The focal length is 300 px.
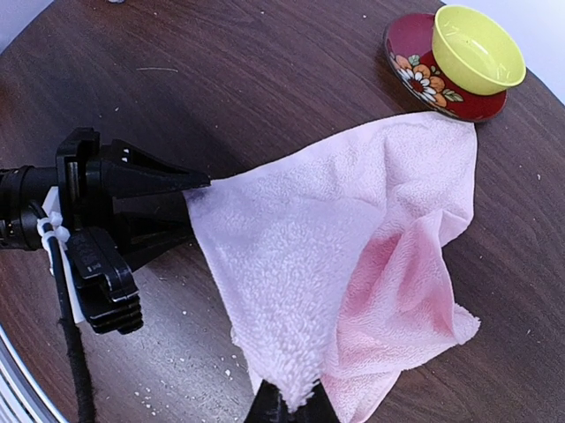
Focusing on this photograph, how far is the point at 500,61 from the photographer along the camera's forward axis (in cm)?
25.0

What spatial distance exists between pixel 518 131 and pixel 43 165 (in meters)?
0.549

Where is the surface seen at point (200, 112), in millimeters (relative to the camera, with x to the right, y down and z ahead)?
(-83, -94, 269)

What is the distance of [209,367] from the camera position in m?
0.219

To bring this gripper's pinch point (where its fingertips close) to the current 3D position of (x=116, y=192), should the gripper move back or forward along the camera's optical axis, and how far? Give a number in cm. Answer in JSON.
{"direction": "forward", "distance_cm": 7.1}

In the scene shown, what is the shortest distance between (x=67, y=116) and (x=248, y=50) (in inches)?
8.81

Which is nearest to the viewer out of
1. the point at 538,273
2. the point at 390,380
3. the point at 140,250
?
the point at 140,250

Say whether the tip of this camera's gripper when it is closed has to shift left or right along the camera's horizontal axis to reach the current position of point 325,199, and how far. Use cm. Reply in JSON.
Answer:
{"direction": "right", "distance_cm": 2.8}

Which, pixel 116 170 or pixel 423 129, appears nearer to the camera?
pixel 116 170

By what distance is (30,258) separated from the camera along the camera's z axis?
0.236 metres

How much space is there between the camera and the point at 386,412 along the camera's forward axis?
20.9 centimetres

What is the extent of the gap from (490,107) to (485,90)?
2.9 cm

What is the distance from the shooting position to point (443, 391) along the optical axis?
0.693 feet

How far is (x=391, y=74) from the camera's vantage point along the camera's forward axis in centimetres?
28.1

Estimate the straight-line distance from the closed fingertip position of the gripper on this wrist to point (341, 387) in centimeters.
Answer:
13.9

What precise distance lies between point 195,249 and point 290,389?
0.613 ft

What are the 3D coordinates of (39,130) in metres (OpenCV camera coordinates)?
(-0.302, -0.096, 0.270)

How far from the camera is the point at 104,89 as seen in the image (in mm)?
279

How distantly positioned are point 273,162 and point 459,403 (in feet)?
0.938

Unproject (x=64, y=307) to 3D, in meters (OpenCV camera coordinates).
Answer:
(-0.089, 0.039, 0.092)

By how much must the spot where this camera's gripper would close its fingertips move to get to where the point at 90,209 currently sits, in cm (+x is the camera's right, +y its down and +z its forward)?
(-12.0, -5.5, 6.1)

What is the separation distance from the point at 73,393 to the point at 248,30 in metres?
0.430

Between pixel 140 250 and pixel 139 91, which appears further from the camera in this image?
pixel 139 91

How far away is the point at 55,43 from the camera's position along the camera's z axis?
0.997 ft

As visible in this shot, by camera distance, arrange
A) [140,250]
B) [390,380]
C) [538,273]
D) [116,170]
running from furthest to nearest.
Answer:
[538,273], [390,380], [140,250], [116,170]

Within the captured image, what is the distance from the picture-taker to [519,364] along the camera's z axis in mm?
213

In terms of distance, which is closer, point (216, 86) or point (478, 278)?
point (478, 278)
